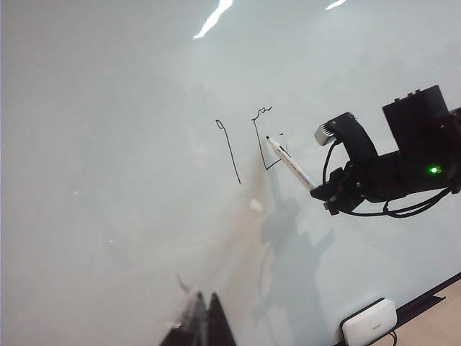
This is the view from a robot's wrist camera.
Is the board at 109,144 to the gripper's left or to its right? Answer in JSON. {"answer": "left"}
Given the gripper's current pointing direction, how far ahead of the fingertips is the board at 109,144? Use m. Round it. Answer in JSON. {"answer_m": 0.38}
